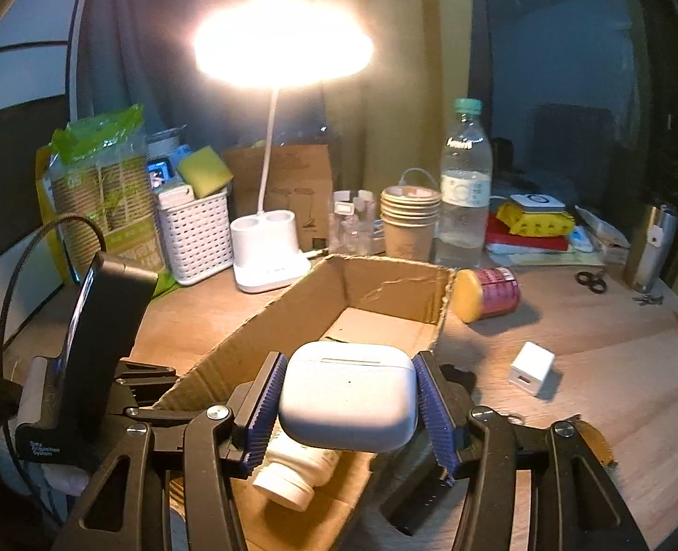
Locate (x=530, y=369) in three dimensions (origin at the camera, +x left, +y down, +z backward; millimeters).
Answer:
(-163, 80, -200)

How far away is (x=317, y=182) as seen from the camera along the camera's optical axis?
0.39m

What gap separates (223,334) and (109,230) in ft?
0.64

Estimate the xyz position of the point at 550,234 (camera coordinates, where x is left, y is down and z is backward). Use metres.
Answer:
(-0.353, -0.071, -0.390)

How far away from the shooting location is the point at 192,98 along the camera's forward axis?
425mm

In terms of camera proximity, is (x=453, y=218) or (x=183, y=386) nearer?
(x=183, y=386)

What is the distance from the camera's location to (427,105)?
410 mm

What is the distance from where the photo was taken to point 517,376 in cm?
20.8

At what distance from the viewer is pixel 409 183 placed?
1.555 feet

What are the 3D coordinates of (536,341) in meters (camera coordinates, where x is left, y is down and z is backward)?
(-0.211, 0.070, -0.254)

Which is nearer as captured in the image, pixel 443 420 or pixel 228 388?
pixel 443 420

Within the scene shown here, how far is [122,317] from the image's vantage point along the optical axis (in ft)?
0.31

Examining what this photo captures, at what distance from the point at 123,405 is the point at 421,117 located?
1.718ft

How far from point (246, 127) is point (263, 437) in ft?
1.67

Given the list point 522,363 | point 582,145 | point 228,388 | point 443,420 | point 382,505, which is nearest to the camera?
point 443,420

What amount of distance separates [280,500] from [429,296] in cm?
21.7

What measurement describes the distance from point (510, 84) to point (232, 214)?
0.62m

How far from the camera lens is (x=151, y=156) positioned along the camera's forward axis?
0.44 meters

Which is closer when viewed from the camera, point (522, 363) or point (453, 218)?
point (522, 363)

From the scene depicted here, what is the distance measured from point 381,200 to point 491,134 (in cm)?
38.1

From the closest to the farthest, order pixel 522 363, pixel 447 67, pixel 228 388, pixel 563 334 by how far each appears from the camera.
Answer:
1. pixel 228 388
2. pixel 522 363
3. pixel 563 334
4. pixel 447 67

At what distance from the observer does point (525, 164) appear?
524 millimetres

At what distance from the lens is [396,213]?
327 millimetres
